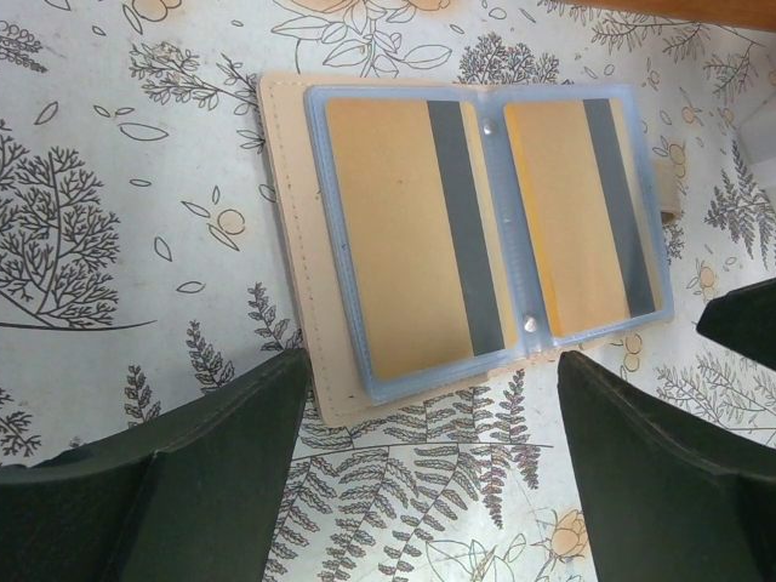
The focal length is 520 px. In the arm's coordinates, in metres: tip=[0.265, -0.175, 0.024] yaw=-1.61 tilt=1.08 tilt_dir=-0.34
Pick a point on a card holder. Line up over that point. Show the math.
Card holder: pixel (490, 199)
Spot straight below the gripper: (415, 362)
Offset right in the image ≈ 0.027 m
Offset up in the image ≈ 0.055 m
Image right, in the arm's axes = (cos(yaw), sin(yaw)) = (cos(-1.61), sin(-1.61)) = (-0.039, -0.999)
Image up, in the arm's axes = (-sin(yaw), cos(yaw)) = (0.999, -0.039)
Move = offset right × image right + offset up × image up = 0.027 × (-0.039, -0.999) + 0.055 × (0.999, -0.039) = (0.054, -0.029) m
Goal = tip + move = (0.265, -0.175) + (0.054, -0.029) = (0.319, -0.204) m
Length of the move = √(0.054² + (-0.029)²) = 0.061 m
Lined up already (within 0.02 m)? 0.061 ≥ 0.02, so no
